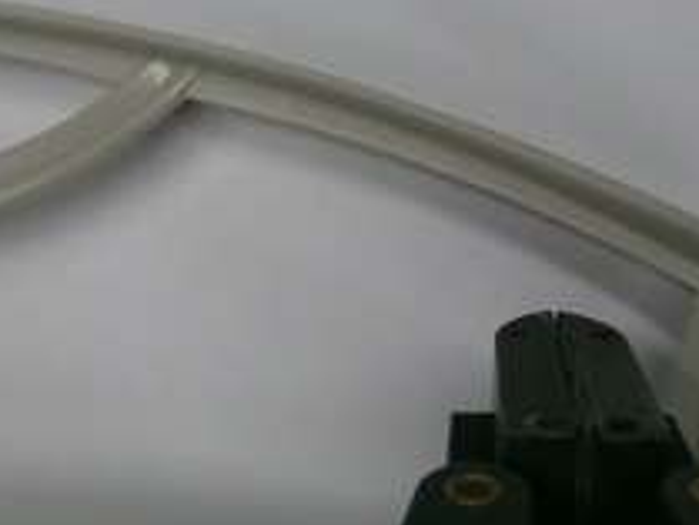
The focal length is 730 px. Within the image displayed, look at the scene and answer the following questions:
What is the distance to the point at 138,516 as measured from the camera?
11.9 cm

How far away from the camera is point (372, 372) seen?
129 millimetres

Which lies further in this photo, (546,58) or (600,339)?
(546,58)

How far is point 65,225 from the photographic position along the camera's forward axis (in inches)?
5.73

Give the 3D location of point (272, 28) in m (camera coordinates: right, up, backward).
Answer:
(-0.015, 0.047, -0.156)

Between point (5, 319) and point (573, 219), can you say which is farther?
point (5, 319)

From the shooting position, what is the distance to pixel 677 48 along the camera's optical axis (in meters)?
0.14

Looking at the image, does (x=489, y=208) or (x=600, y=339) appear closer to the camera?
(x=600, y=339)

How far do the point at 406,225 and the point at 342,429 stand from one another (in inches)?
1.56

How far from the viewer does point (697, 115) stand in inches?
5.47

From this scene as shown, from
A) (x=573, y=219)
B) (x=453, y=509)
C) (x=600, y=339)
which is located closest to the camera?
(x=453, y=509)

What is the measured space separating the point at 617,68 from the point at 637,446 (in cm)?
9.7

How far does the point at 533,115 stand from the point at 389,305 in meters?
0.05

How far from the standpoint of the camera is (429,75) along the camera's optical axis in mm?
149

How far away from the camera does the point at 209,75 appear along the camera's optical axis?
0.14 meters

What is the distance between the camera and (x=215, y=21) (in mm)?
159

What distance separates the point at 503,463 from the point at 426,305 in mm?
61

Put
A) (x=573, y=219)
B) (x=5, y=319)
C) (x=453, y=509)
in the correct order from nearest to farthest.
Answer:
(x=453, y=509) → (x=573, y=219) → (x=5, y=319)

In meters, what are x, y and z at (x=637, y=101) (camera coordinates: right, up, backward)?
(0.058, 0.033, -0.141)

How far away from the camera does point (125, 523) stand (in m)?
0.12

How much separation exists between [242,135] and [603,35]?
2.94 inches

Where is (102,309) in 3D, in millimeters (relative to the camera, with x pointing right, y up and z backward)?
(-43, -9, -140)

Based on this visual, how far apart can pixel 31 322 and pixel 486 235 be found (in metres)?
0.08
